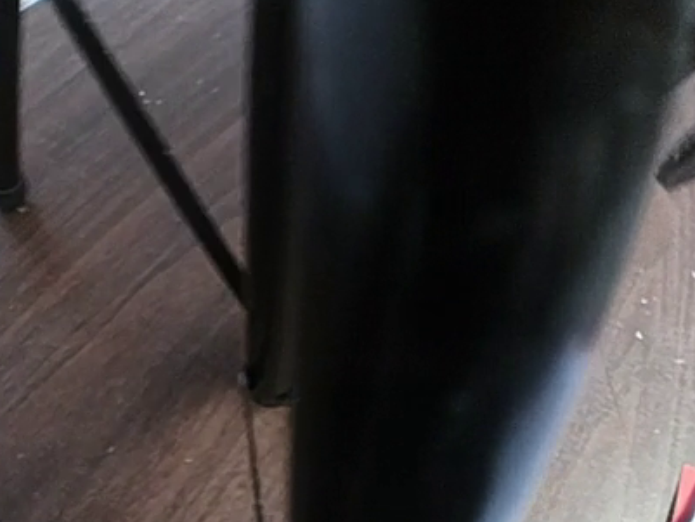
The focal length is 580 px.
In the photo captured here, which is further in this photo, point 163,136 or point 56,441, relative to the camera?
point 163,136

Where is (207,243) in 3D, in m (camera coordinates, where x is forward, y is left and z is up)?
(0.247, 0.060, 0.008)

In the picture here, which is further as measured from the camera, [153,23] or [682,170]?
[153,23]

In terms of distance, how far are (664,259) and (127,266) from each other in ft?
0.886

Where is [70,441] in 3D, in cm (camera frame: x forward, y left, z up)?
(18.9, 10.1, -6.4)

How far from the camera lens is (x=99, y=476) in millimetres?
183

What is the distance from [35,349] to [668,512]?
0.270 meters

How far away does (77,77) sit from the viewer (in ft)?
0.982

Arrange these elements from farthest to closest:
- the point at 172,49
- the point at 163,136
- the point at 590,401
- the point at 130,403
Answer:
the point at 172,49
the point at 163,136
the point at 590,401
the point at 130,403

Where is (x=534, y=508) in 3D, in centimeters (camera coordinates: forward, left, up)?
(20.0, -7.2, -9.3)

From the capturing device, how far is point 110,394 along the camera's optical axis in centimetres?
20.1

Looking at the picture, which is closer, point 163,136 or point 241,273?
point 241,273

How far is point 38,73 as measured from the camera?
0.299m

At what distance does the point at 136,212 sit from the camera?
0.251m

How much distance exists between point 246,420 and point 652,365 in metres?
0.186

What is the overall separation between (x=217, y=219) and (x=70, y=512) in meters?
0.138

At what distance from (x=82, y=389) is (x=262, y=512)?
8.2 centimetres

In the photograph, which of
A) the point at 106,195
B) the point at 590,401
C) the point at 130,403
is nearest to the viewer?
the point at 130,403

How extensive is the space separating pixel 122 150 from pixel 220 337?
0.381 ft

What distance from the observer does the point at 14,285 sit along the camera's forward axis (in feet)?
0.723

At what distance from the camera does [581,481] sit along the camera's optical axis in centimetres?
20.9

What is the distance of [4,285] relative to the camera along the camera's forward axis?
0.220 m

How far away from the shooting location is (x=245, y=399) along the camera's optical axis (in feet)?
0.687
